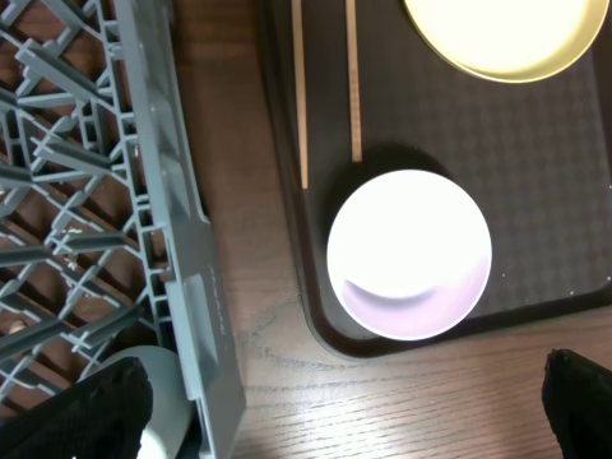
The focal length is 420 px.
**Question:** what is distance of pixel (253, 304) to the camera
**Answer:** About 13.0 inches.

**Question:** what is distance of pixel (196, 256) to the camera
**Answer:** About 10.6 inches.

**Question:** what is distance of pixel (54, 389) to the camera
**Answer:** About 12.2 inches.

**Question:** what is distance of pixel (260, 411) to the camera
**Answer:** About 13.0 inches.

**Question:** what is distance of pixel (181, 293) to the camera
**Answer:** About 9.0 inches.

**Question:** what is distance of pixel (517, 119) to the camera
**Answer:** About 13.4 inches.

